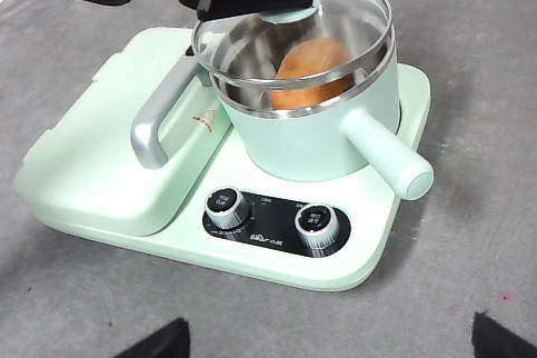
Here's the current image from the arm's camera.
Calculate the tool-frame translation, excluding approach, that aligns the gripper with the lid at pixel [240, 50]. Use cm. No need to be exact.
The sideways and vertical offset from the gripper's axis to the lid at pixel [240, 50] is 7 centimetres to the left and 5 centimetres up.
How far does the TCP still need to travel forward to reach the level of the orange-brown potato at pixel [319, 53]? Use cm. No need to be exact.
32 centimetres more.
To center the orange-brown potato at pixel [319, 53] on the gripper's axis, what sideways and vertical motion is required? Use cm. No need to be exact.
In the end effector's frame, pointing the fingers straight at the orange-brown potato at pixel [319, 53] calls for a shift of 1 centimetre to the left and 5 centimetres up.
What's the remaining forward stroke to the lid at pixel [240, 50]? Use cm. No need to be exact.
The lid at pixel [240, 50]: 33 centimetres.
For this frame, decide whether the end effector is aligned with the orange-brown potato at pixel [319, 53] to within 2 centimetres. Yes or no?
No.
